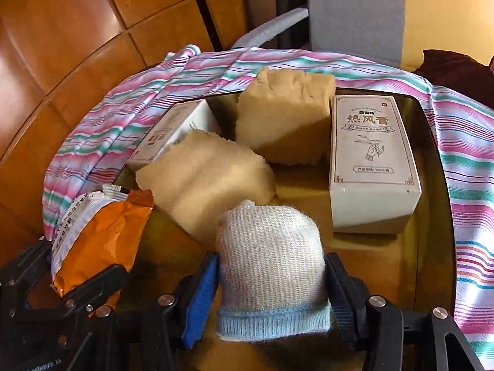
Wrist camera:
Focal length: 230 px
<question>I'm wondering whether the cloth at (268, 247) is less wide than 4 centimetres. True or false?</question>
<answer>False</answer>
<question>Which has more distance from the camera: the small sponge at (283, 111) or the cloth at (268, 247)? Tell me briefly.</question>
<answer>Farther: the small sponge</answer>
